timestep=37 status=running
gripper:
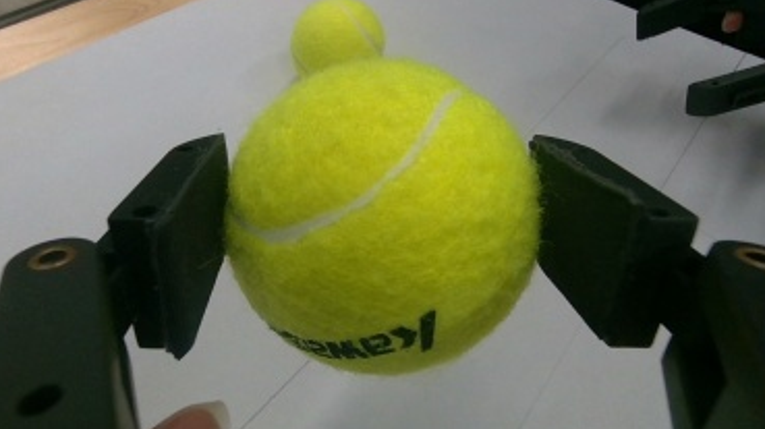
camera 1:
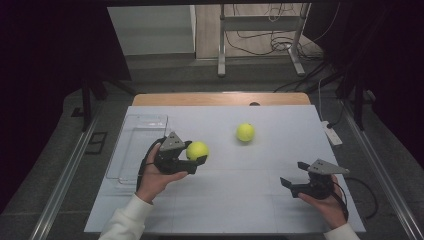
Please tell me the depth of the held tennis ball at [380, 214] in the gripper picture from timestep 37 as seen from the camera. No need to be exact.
around 8 centimetres
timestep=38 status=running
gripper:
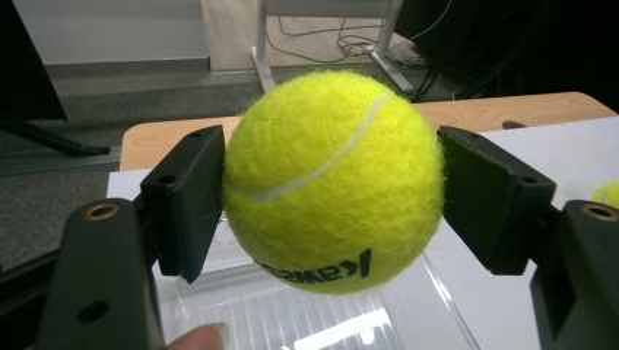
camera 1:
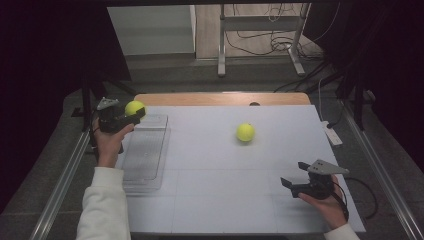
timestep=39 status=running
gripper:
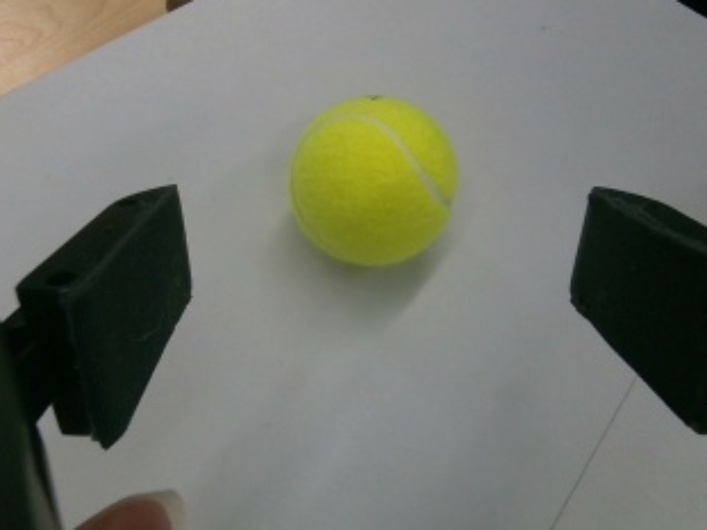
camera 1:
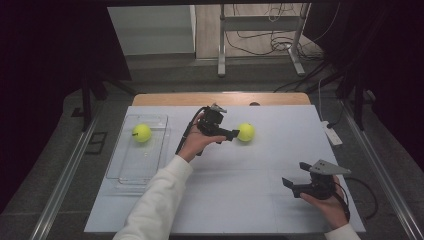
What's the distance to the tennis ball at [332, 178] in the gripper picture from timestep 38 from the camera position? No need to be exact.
around 8 centimetres
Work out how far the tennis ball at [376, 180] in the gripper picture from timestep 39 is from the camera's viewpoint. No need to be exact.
around 17 centimetres
